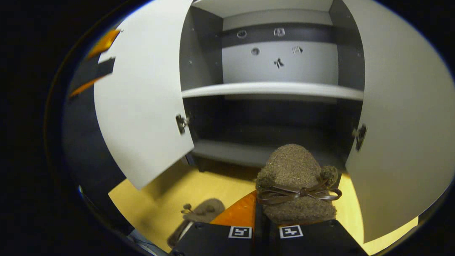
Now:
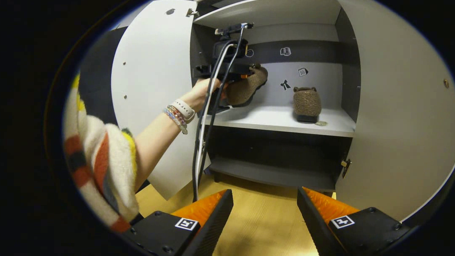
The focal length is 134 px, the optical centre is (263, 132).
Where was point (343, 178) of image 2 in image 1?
[359, 150]
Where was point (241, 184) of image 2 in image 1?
[231, 172]
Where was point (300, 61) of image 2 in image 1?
[294, 40]
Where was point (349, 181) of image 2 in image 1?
[365, 151]
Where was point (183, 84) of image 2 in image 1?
[171, 54]
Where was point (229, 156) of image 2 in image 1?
[216, 139]
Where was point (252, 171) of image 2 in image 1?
[244, 152]
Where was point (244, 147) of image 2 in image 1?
[234, 130]
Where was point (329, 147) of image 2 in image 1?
[328, 129]
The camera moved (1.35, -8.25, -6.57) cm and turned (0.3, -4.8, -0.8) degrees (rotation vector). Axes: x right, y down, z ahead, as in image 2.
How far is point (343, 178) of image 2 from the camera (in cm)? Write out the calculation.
In image 1: (359, 150)
Lens distortion: too large to triangulate
Depth ≈ 27.2 cm
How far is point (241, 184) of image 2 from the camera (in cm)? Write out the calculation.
In image 1: (231, 172)
Lens distortion: too large to triangulate
Depth ≈ 52.7 cm
